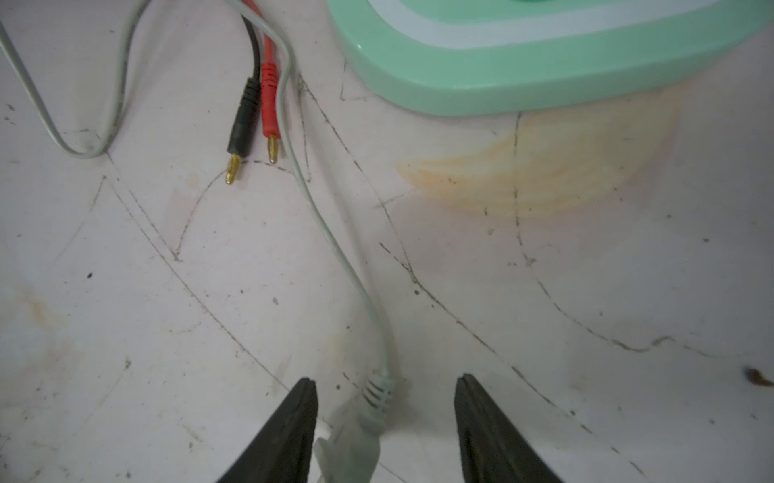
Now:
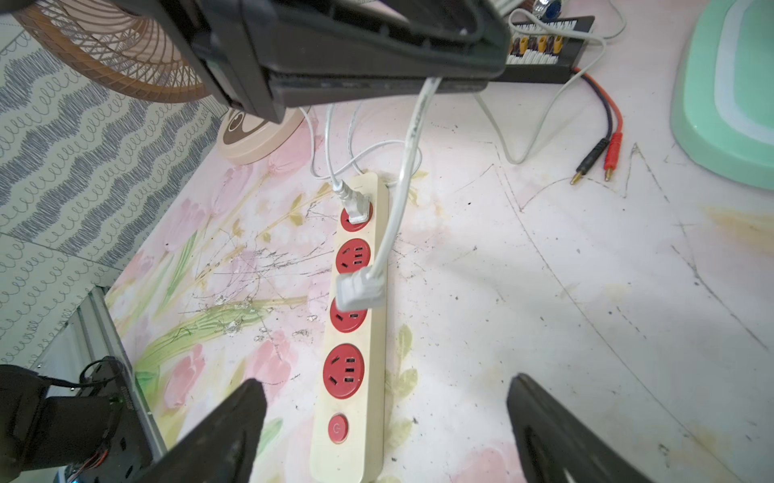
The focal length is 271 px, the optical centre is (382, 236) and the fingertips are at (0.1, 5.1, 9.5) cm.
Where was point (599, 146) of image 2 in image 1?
[247, 97]
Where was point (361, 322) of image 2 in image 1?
out of view
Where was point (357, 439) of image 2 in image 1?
out of view
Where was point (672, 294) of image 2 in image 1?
[396, 321]
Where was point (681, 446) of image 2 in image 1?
out of view
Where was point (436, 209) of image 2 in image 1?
[35, 310]
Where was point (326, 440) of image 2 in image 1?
out of view
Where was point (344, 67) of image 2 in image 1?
out of view
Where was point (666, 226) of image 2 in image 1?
[367, 213]
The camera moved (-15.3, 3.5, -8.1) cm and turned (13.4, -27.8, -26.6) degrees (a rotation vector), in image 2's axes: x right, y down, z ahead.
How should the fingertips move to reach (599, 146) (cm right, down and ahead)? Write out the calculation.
In image 1: (247, 97)
Lens distortion: small
Without the rotation = (247, 97) rotated by (-13.4, 27.8, 26.6) degrees = (440, 164)
Parallax in x = 440 - 599 = -159 px
Pixels from centre = 440 - 382 = 58 px
Depth = (focal length * move right - pixels from centre * move ahead) / parallax = (271 * (-15.3) - 58 * (-8.1)) / (-159) = (-4146.3 - (-469.8)) / (-159) = -3676.5 / (-159) = 23.1 cm
Right of the camera ≈ 18.5 cm
Down from the camera ≈ -7.1 cm
Offset = (right, down, depth) - fingertips = (18.5, -7.1, 23.1) - (0.1, 5.1, 9.5) = (18.4, -12.2, 13.6) cm
Would closing now pinch that exact spot? no
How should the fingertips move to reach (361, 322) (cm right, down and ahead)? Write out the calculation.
In image 1: out of view, so can't triangulate
Depth ≈ 22.5 cm
Right of the camera ≈ -1.8 cm
Down from the camera ≈ 6.7 cm
Offset = (right, down, depth) - fingertips = (-1.8, 6.7, 22.5) - (0.1, 5.1, 9.5) = (-1.9, 1.6, 13.0) cm
Would closing now pinch that exact spot? no
